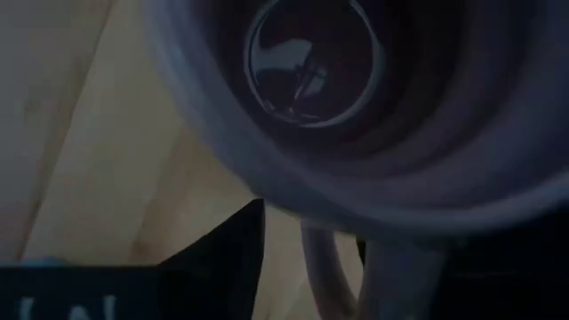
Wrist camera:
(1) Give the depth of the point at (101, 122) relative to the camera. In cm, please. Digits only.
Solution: 12.6
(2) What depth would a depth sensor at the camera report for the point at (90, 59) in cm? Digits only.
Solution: 12.1
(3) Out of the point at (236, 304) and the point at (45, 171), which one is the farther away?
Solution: point at (45, 171)
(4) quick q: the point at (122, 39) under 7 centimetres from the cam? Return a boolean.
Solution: False
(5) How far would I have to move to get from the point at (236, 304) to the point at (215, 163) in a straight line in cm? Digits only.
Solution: 8.2
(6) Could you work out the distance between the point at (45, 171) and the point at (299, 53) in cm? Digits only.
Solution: 12.3
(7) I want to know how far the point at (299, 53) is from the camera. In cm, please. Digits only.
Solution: 12.2
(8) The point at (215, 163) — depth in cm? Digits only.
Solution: 13.7
